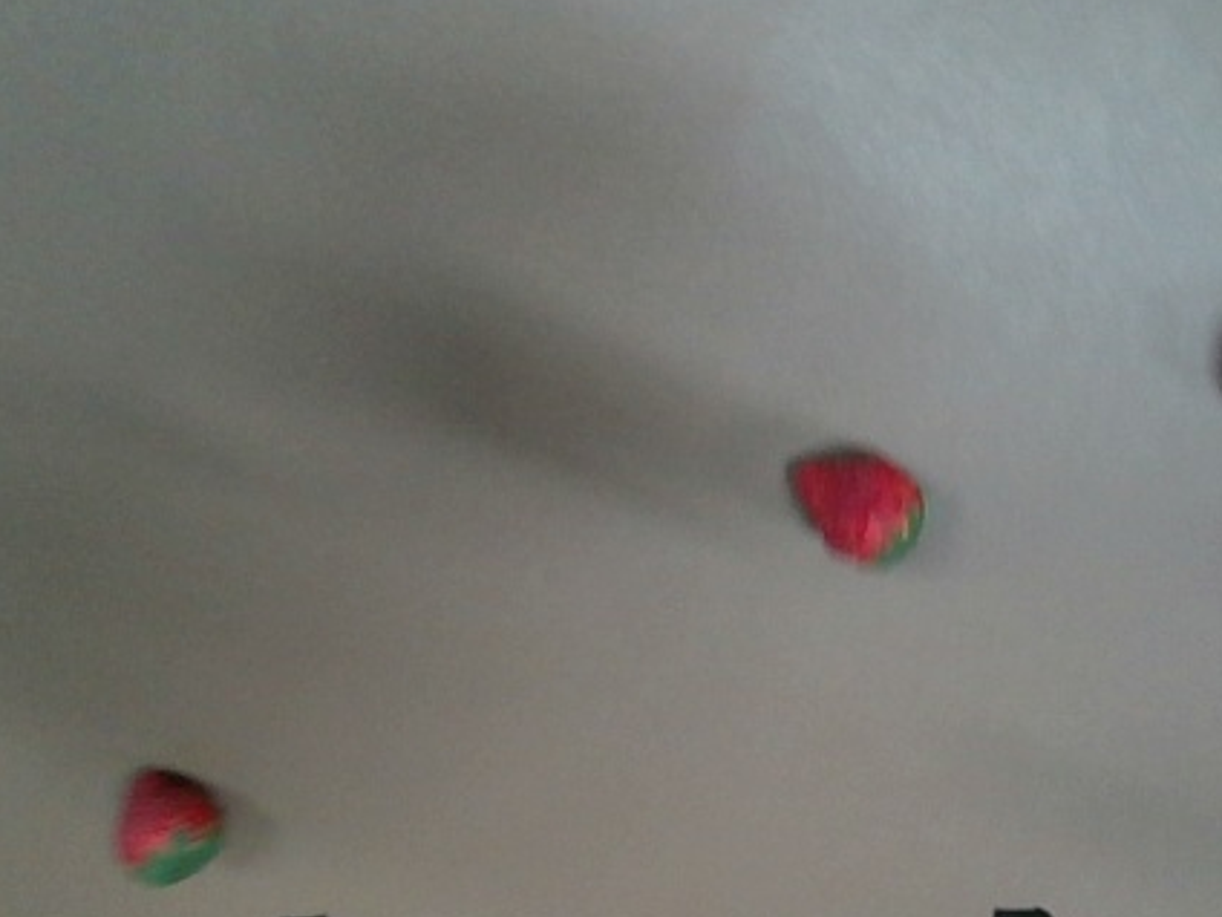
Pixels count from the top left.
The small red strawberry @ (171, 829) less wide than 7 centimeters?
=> yes
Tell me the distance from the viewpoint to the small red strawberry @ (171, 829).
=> 14 inches
